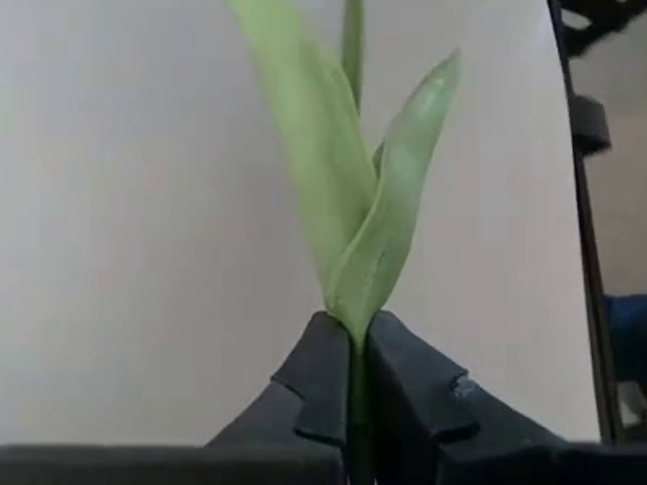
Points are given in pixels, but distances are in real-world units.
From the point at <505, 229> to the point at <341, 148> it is 167 mm.
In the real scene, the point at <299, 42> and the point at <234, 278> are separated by 100 mm, point to point.
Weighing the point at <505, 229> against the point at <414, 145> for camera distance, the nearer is the point at <414, 145>.
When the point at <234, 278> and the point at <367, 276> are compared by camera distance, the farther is the point at <234, 278>.
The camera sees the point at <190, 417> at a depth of 170 mm.
